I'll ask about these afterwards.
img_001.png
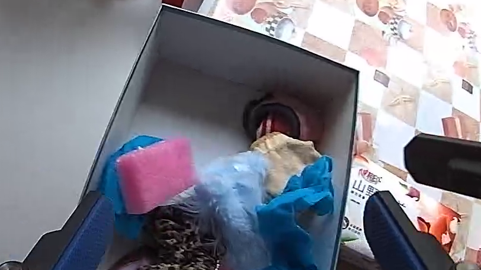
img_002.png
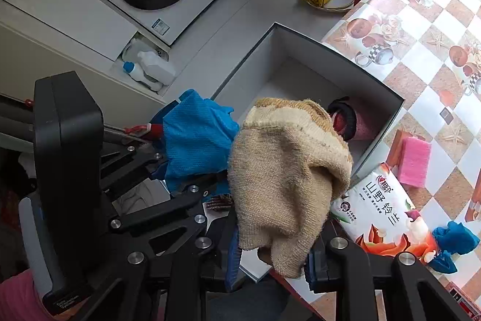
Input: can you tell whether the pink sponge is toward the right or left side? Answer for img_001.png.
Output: Left
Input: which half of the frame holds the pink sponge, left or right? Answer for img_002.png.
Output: Right
